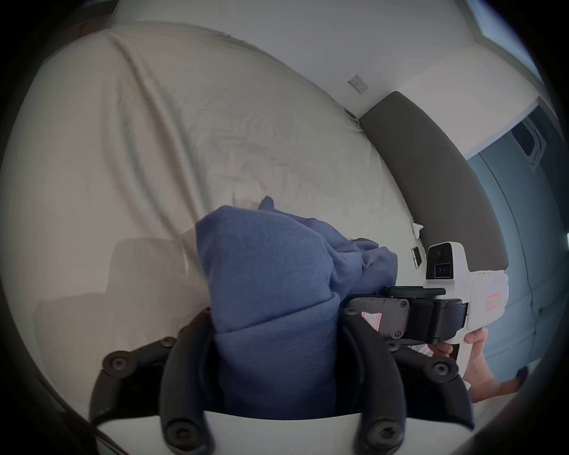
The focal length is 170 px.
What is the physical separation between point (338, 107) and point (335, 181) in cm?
98.9

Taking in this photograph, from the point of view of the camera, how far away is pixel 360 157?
51.7 cm

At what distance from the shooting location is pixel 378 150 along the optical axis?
1.036 metres

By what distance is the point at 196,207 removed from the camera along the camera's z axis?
11.2 centimetres

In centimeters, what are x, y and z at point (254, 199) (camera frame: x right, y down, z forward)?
(-2.8, -2.6, 15.0)

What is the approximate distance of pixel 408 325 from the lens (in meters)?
0.099

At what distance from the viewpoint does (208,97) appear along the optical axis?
0.564ft

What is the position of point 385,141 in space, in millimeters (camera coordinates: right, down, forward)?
(740, -640, 988)

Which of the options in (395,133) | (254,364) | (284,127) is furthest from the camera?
(395,133)

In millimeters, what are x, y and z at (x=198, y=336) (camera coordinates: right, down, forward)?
(-42, 53, 64)

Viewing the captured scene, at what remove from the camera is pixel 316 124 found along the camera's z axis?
0.376 m

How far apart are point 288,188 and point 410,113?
1.350 metres

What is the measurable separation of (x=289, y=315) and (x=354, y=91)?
61.74 inches

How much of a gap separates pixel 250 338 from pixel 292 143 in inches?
10.13

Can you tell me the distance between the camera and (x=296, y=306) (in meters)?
0.083

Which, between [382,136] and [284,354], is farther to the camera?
[382,136]

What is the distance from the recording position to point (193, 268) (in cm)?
9.8

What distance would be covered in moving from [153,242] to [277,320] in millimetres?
88

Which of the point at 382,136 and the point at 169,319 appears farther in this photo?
the point at 382,136

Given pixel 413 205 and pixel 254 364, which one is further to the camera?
pixel 413 205

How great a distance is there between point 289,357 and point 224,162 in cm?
15.9

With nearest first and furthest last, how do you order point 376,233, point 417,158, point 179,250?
point 179,250, point 376,233, point 417,158

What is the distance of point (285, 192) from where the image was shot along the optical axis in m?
0.182
